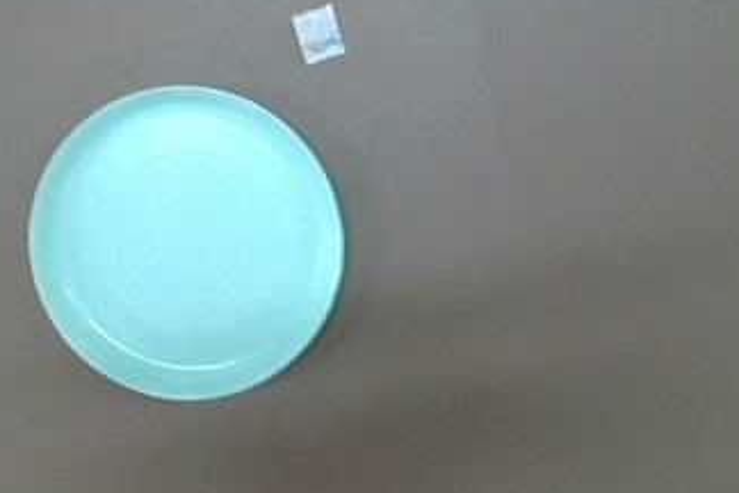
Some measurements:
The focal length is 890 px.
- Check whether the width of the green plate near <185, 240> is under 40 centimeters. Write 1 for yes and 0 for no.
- 1
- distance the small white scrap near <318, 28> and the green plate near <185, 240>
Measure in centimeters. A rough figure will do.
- Best guess: 15 centimeters.
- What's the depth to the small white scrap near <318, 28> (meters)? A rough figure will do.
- Maybe 0.51 meters.
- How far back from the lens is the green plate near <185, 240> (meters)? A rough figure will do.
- The depth is 0.53 meters.
